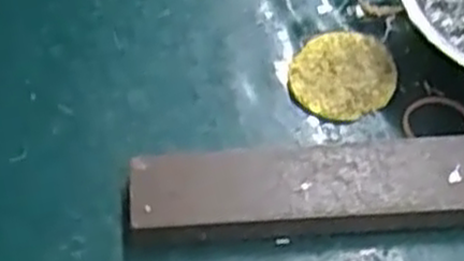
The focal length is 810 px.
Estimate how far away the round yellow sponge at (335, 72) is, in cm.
36.3
